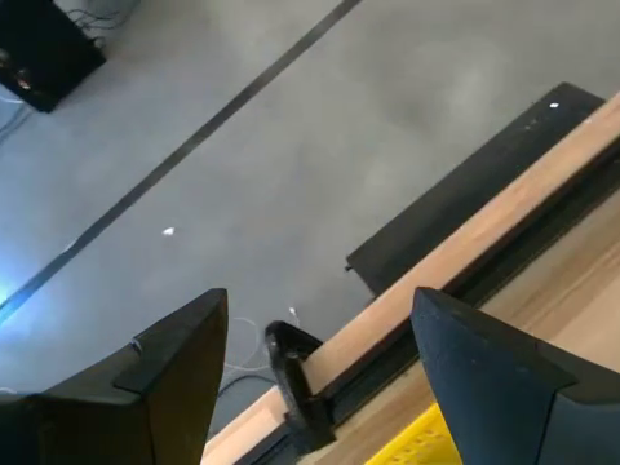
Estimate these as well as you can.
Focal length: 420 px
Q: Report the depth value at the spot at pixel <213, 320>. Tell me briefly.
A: 0.09 m, roughly.
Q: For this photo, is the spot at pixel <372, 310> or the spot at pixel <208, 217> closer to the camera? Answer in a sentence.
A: The spot at pixel <372, 310> is in front.
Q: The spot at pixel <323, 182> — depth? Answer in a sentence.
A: The spot at pixel <323, 182> sits about 1.45 m away.
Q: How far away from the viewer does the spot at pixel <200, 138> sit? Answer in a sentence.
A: The depth is 1.78 m.
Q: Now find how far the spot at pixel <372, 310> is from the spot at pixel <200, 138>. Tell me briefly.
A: Around 1.65 m, point to point.
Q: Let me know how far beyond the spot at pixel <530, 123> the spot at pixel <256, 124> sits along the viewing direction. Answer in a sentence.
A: The spot at pixel <256, 124> is 1.04 m farther back.
